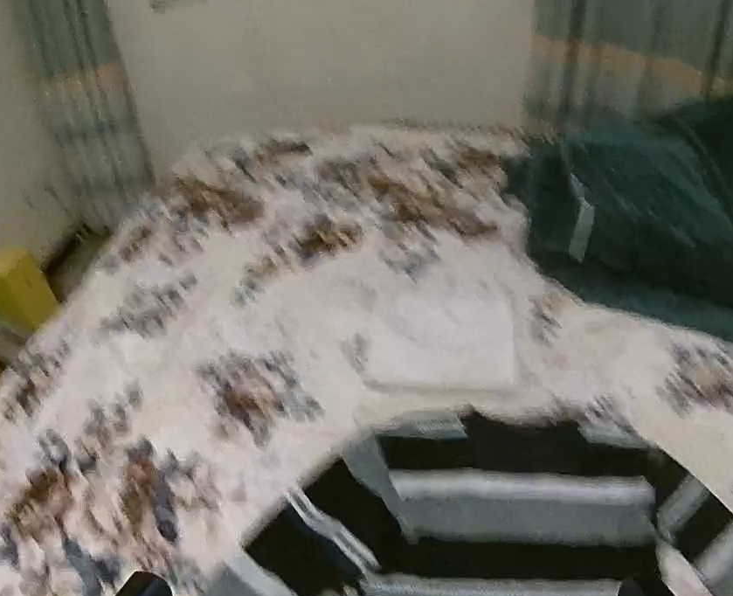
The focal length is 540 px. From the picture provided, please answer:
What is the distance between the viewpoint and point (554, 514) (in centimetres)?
64.7

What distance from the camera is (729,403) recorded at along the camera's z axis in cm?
78.3

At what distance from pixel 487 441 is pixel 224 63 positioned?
1642 millimetres

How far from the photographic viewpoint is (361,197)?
1.316 meters

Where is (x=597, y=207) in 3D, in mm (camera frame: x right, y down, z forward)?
(441, -193, 976)

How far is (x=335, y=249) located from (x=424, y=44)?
3.003 feet

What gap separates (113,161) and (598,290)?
182.8 cm

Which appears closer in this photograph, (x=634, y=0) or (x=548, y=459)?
(x=548, y=459)

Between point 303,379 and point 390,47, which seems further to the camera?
point 390,47

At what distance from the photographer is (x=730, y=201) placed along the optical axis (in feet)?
3.013

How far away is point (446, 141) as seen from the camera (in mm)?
1526

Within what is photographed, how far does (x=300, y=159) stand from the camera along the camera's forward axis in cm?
151.9

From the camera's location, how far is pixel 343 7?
1604mm

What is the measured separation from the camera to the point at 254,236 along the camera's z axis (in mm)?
1228

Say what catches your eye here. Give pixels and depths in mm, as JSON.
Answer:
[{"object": "white wall", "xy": [353, 44], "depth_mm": 1676}, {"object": "yellow box", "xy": [10, 285], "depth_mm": 1517}]

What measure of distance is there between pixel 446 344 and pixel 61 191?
1.920 meters

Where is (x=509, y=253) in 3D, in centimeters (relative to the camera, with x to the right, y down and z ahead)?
(29.9, -10.0, 111.0)

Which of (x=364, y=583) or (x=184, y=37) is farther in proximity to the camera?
(x=184, y=37)
